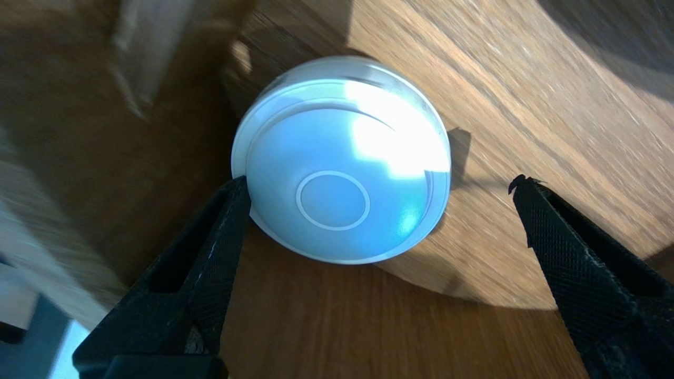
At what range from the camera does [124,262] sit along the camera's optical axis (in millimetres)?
88

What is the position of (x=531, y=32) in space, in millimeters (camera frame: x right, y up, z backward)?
(79, 65, -138)

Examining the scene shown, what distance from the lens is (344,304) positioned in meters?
0.169

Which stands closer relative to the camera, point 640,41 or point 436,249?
point 640,41

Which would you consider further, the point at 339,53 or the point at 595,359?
the point at 339,53

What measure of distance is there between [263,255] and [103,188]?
7.1cm

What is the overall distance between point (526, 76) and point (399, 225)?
0.094 metres

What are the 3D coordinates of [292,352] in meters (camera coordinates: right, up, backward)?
(-0.017, -0.062, -0.130)

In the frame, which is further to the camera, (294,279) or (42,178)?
(294,279)

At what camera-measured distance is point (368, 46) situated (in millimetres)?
146

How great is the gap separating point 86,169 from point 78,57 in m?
0.027

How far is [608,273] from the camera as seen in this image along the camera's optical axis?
7.3 cm

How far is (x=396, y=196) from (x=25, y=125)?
3.59 inches

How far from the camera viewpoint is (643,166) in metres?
0.163

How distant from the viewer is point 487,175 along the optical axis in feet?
0.568

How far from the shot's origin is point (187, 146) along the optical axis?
0.405ft

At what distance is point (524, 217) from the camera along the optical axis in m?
0.108
